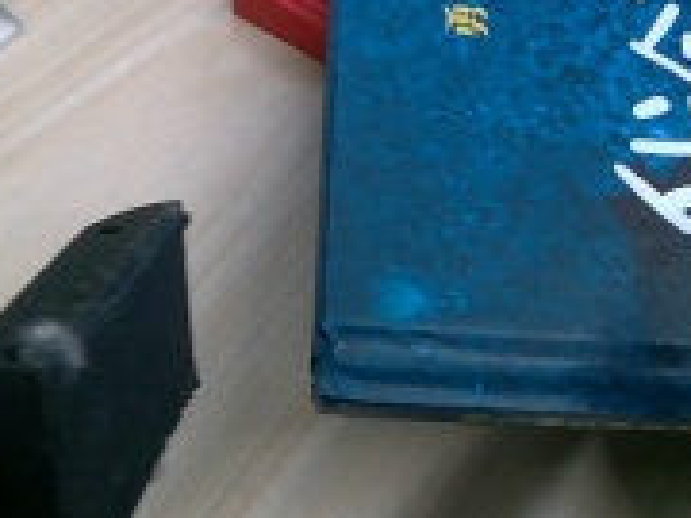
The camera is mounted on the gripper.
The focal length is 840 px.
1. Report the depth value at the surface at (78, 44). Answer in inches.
About 6.9in
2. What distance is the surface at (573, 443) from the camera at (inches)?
About 5.8in
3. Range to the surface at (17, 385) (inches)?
About 2.5in
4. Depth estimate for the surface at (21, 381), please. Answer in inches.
About 2.5in
